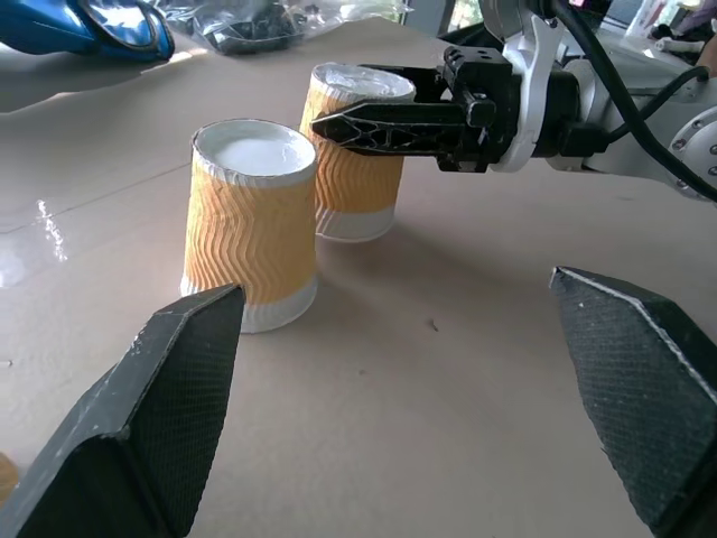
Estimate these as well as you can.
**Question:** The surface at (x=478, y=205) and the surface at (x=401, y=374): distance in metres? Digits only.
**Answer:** 0.184

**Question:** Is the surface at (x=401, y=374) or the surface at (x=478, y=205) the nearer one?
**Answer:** surface at (x=401, y=374)

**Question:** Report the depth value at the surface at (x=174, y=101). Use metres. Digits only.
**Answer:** 0.389

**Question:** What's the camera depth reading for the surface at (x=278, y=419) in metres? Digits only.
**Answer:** 0.186

